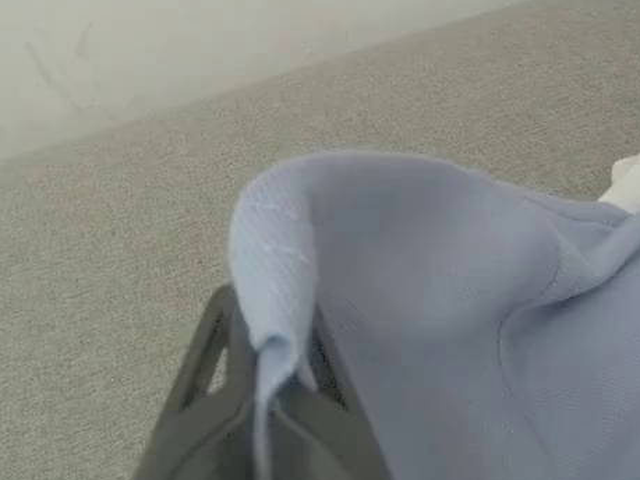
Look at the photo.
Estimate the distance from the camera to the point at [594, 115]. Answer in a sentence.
The point at [594, 115] sits 33.2 centimeters from the camera.
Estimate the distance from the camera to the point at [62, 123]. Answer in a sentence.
The point at [62, 123] sits 55.9 centimeters from the camera.
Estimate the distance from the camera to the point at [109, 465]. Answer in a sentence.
The point at [109, 465] sits 24.1 centimeters from the camera.
